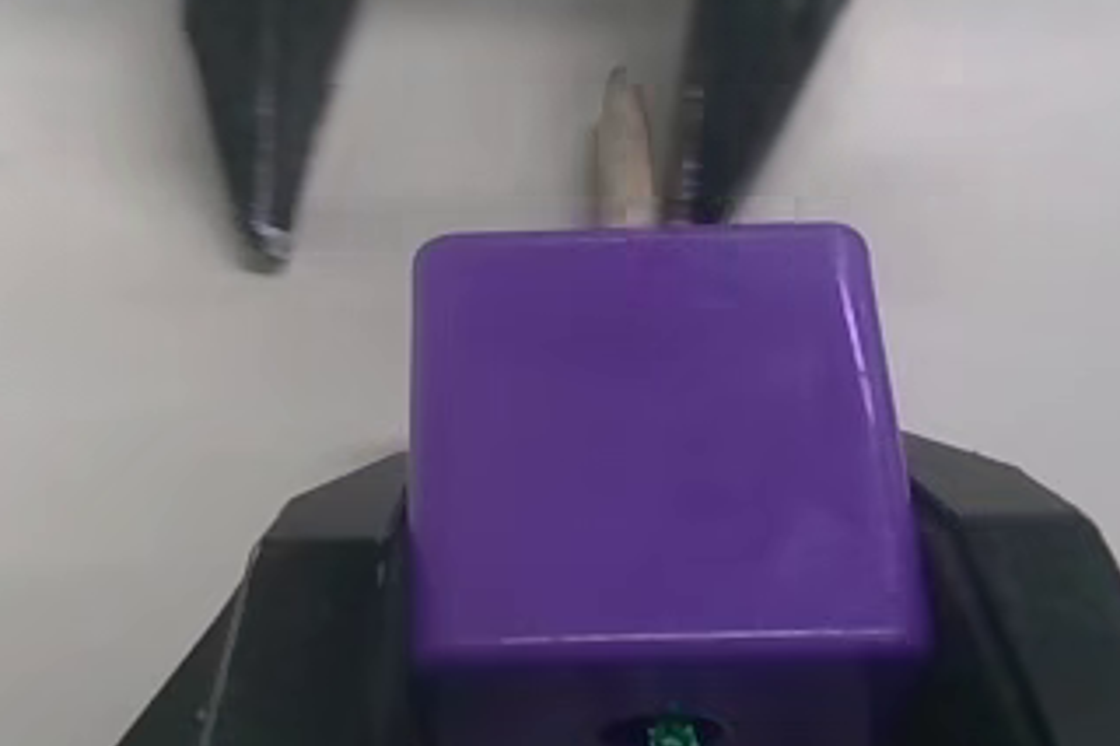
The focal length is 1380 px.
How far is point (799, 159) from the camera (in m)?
0.122
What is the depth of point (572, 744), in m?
0.081
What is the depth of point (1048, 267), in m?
0.115
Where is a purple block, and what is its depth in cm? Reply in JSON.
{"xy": [659, 506], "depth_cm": 7.8}
